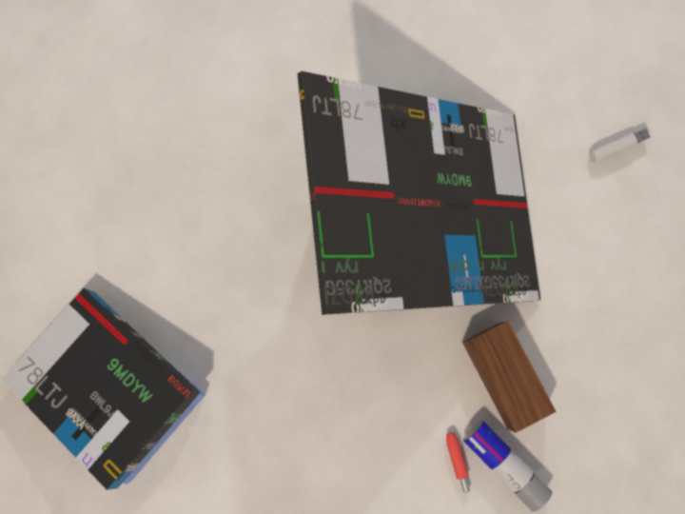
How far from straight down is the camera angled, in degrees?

7°

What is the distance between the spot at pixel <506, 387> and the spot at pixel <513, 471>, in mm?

60 millimeters

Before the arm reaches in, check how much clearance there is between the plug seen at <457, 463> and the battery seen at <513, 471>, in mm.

3 millimeters

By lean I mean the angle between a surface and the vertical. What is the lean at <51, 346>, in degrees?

79°

